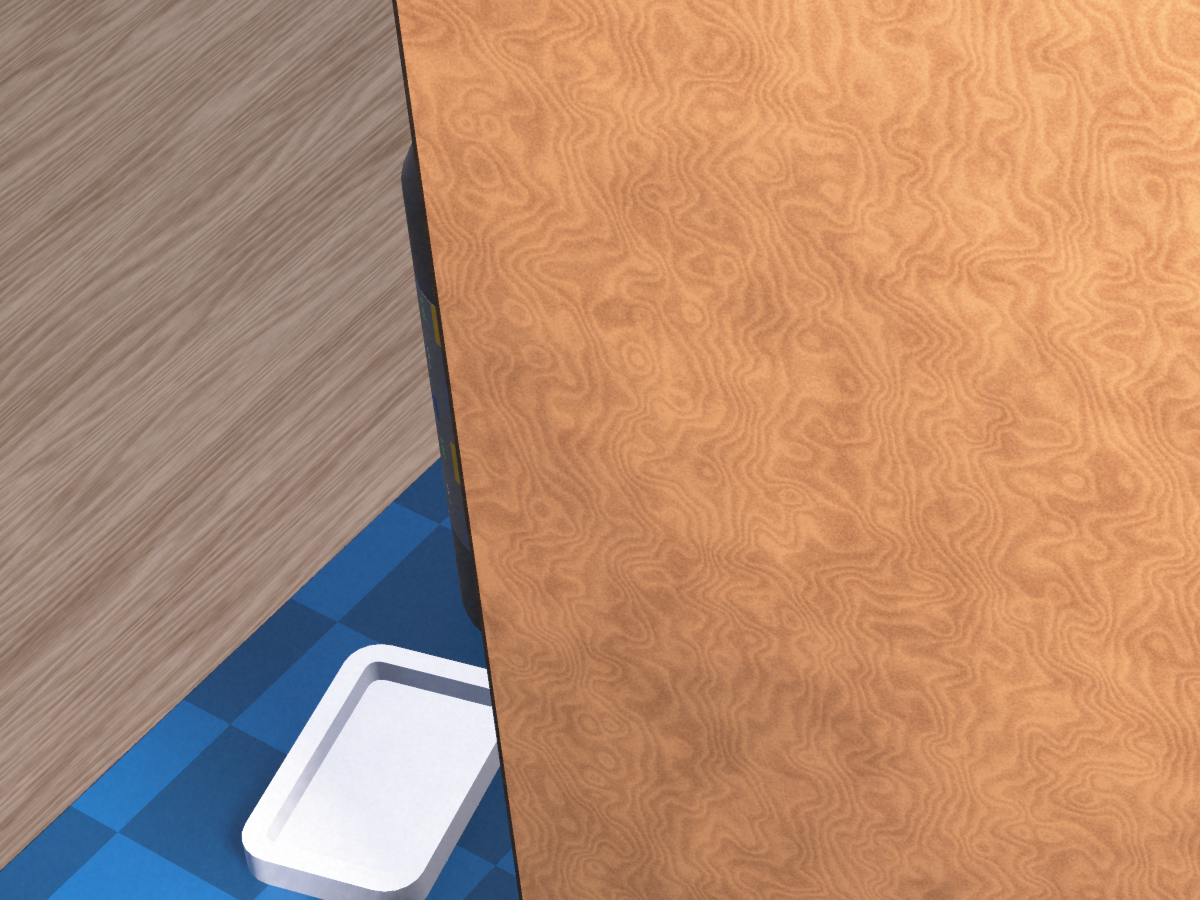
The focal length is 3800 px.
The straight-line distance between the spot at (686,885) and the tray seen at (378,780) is twenty-five centimetres.
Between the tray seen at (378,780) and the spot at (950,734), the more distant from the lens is the tray seen at (378,780).
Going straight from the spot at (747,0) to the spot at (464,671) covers fifty-one centimetres.
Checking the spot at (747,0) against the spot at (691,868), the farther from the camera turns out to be the spot at (691,868).
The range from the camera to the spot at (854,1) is eighty centimetres.
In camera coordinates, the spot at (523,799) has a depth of one hundred four centimetres.
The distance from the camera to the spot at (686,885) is one hundred three centimetres.
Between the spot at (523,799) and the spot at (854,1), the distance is thirty-two centimetres.
